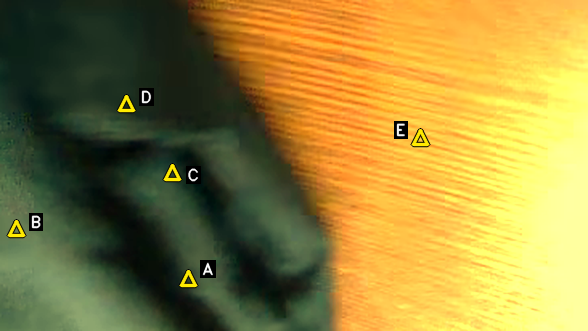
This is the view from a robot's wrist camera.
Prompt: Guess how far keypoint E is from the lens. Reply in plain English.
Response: The depth at keypoint E is 13.8 centimetres.

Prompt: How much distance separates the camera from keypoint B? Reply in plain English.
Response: In this image, the depth of keypoint B is roughly 18.1 centimetres.

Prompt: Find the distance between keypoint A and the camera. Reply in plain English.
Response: Keypoint A appears at a camera distance of 17.1 centimetres.

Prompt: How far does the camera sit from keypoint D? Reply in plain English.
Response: Keypoint D is at a depth of 14.9 centimetres.

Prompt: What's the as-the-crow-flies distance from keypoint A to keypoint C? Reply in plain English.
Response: The distance of keypoint A from keypoint C is about 3.9 centimetres.

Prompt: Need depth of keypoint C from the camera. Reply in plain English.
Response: The image puts keypoint C at a depth of 15.7 centimetres.

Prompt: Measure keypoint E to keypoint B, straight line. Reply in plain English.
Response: Measured point to point, keypoint E and keypoint B are 14.4 centimetres apart.

